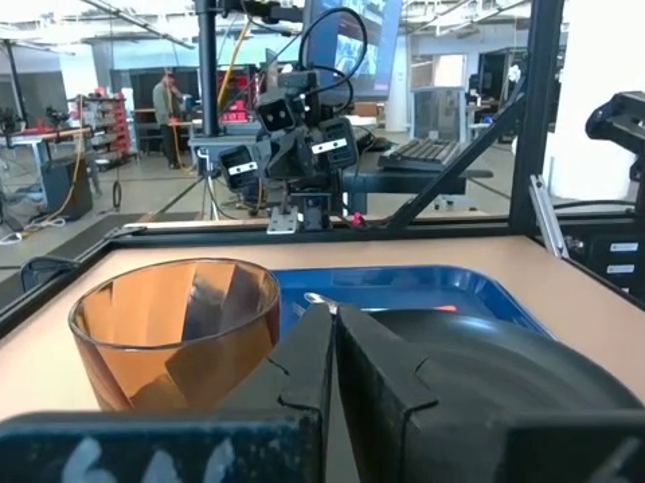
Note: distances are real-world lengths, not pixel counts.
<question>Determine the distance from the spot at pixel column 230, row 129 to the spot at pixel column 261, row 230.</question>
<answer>523 millimetres</answer>
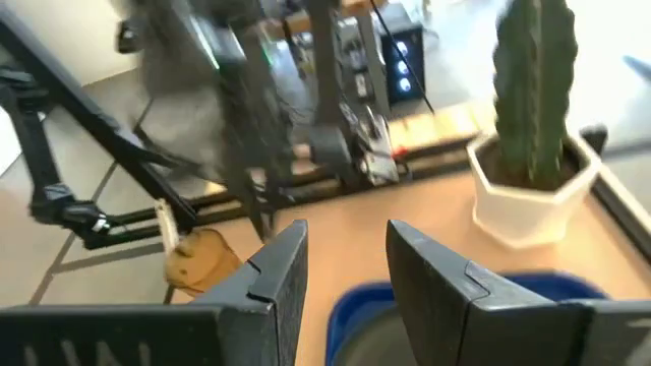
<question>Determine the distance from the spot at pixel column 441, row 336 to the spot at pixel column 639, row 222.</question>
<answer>569 millimetres</answer>
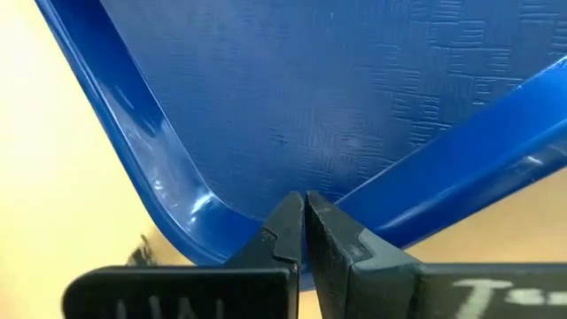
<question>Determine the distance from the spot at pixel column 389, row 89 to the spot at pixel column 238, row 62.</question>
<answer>66 millimetres</answer>
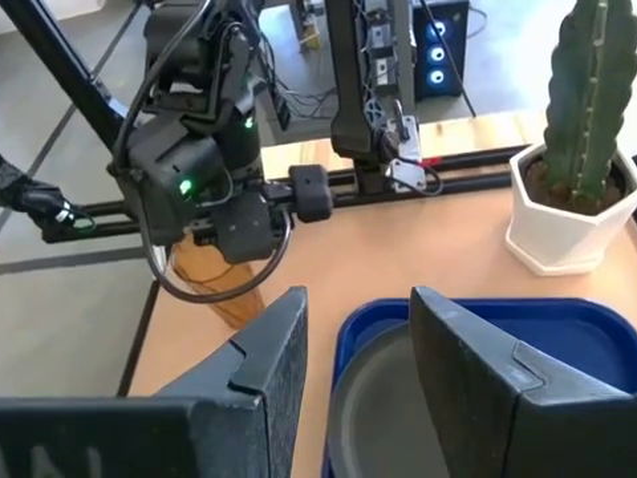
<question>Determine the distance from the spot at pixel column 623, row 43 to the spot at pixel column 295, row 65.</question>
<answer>2735 millimetres</answer>
